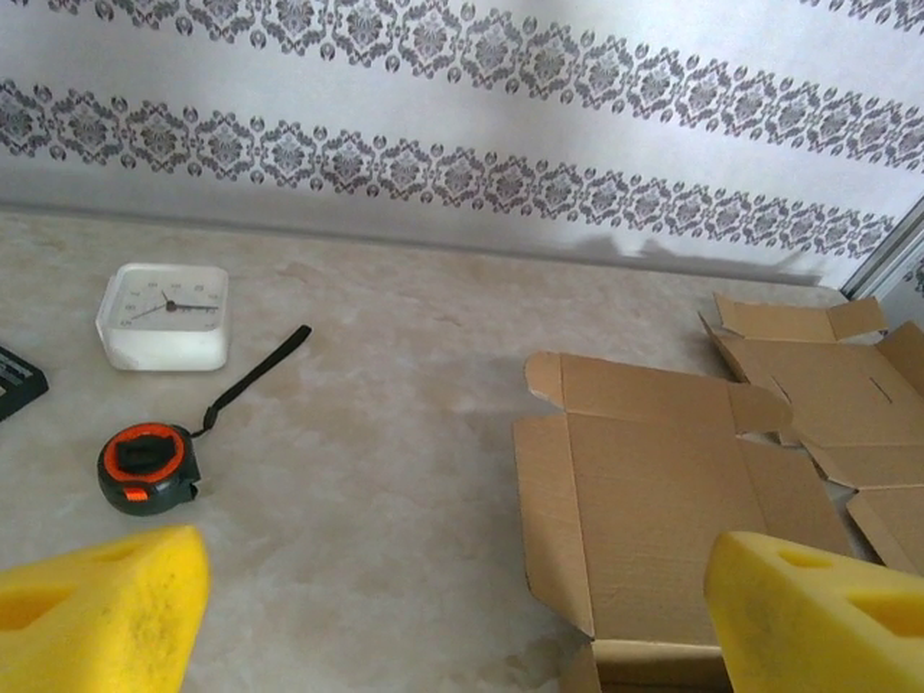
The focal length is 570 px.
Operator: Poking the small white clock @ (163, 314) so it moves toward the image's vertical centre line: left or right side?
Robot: Left
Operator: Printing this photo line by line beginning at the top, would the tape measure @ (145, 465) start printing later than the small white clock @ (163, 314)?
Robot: Yes
